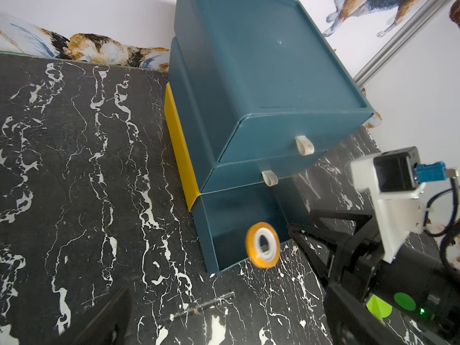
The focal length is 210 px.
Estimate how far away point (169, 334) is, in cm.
26.8
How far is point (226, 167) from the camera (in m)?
0.236
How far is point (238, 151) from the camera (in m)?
0.213
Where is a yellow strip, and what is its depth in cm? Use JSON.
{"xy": [175, 128], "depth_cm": 33.9}
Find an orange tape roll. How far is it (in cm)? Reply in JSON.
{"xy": [263, 256], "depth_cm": 28.2}
